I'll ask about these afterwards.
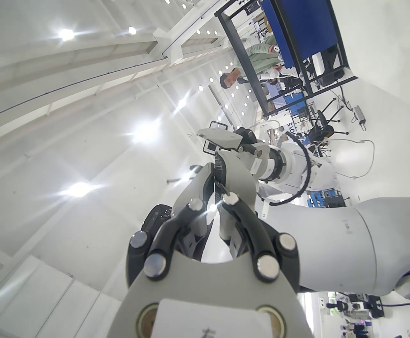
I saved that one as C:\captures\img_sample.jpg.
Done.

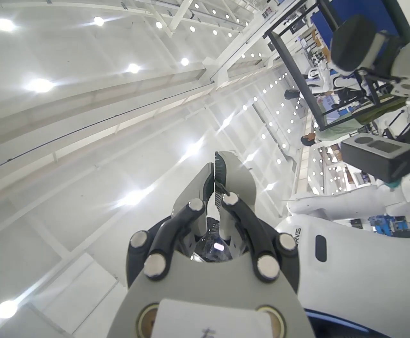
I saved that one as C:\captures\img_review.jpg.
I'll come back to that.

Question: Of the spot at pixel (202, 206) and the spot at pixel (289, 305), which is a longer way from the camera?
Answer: the spot at pixel (202, 206)

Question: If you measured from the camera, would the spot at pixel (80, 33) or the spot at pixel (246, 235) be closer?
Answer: the spot at pixel (246, 235)

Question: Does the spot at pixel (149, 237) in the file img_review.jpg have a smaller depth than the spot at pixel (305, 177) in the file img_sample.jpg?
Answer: yes

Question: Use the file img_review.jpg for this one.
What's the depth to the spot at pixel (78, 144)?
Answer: 2.84 m

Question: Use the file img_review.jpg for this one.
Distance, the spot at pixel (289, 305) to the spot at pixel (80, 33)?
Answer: 5.25 m

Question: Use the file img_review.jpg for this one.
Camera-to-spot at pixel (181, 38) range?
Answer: 4.66 m

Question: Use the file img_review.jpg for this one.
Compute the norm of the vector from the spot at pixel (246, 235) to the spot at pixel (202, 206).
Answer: 0.03 m

